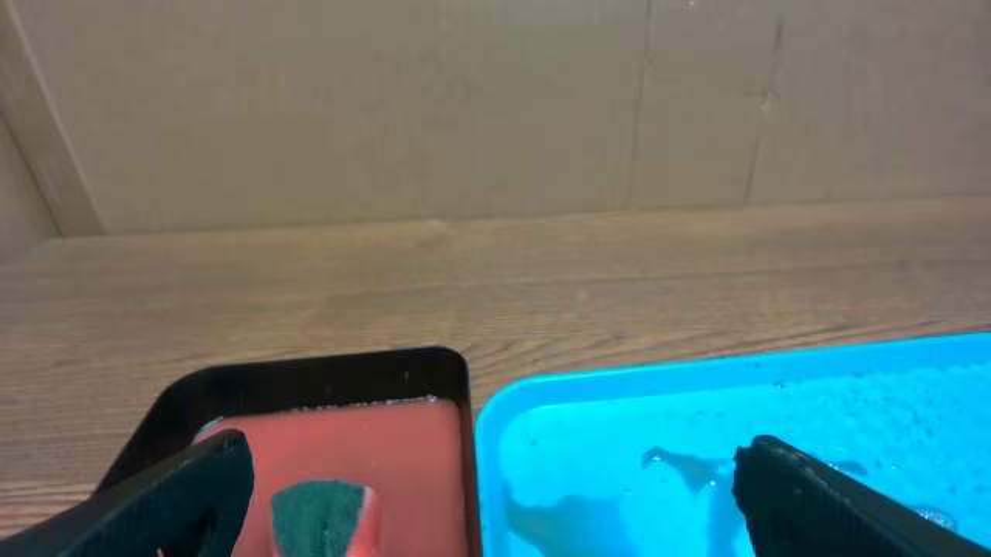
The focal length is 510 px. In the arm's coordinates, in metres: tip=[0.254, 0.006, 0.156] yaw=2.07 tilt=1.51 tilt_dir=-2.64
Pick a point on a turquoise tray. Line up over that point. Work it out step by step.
Turquoise tray: pixel (488, 511)
Going straight down, the gripper lands: below the picture
Error right in the picture ≈ -0.009 m
Error up in the picture ≈ 0.105 m
Picture right, in the arm's axes = (cos(yaw), sin(yaw)) = (cos(2.07), sin(2.07)) = (-0.479, 0.878)
Picture up, in the arm's axes = (-sin(yaw), cos(yaw)) = (-0.878, -0.479)
Move = error right × picture right + error up × picture up = -0.009 × (-0.479, 0.878) + 0.105 × (-0.878, -0.479) = (-0.088, -0.058) m
New position = tip + move = (0.254, 0.006) + (-0.088, -0.058) = (0.166, -0.052) m
Length of the move = √((-0.088)² + (-0.058)²) = 0.105 m
Lined up before moving (within 0.02 m)? 0.105 ≥ 0.02, so no
